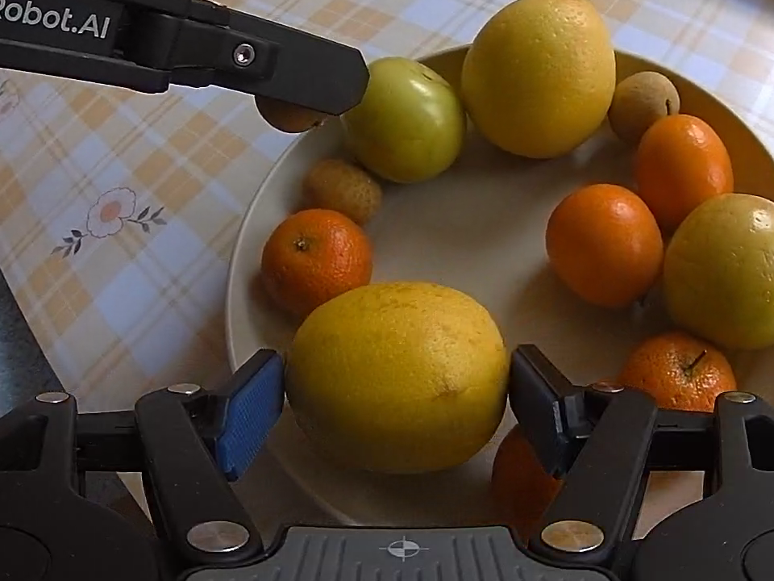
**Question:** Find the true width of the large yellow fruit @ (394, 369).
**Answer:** 1.9 in

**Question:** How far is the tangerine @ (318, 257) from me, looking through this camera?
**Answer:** 7.6 in

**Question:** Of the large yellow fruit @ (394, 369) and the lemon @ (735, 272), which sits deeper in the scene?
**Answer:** the lemon

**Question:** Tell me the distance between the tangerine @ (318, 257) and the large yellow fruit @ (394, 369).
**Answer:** 3.2 in

